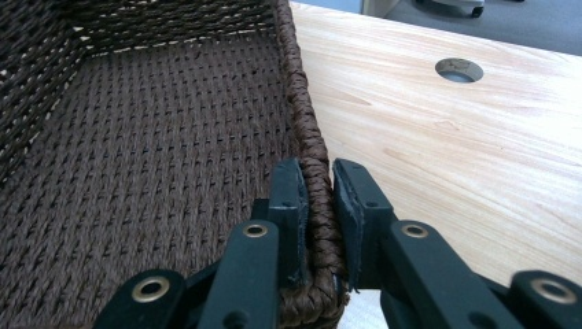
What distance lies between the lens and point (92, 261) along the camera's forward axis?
0.660 feet

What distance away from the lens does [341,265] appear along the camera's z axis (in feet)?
0.283

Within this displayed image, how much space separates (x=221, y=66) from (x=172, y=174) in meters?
0.152

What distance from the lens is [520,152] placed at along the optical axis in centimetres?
25.1

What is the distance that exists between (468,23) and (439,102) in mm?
1638

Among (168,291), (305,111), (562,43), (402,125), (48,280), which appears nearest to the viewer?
(168,291)

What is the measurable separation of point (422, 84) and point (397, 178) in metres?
0.139

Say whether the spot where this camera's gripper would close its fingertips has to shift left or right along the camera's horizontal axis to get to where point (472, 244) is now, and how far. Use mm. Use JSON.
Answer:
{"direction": "right", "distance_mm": 115}

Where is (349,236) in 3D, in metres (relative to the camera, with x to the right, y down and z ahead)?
(0.017, 0.021, 0.085)

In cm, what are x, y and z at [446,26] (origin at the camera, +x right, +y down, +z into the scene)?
(82.5, -72.6, 156.1)

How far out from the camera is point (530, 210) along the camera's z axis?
21.5 cm

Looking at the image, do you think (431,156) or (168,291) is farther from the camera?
(431,156)

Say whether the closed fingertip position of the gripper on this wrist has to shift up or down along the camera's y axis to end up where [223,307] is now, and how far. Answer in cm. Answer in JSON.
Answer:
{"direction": "down", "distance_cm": 1.7}

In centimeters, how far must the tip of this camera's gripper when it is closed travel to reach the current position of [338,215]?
2.1

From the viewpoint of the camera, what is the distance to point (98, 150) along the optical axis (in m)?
0.270

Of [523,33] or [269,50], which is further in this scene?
[523,33]

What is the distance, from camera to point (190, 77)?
1.083ft

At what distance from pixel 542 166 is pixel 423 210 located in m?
0.112

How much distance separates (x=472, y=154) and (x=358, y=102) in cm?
11.5

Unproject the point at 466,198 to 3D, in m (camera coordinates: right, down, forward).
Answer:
(0.134, 0.026, 0.225)

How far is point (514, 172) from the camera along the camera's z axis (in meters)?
0.238

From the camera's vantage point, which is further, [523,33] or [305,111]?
[523,33]

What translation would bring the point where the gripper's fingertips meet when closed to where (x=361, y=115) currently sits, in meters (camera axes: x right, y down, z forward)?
(0.061, -0.054, 0.181)

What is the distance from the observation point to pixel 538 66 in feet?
1.079

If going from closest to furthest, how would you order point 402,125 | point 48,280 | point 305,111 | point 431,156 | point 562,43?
point 305,111 → point 48,280 → point 431,156 → point 402,125 → point 562,43

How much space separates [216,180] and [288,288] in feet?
0.551

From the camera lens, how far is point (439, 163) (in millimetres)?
249
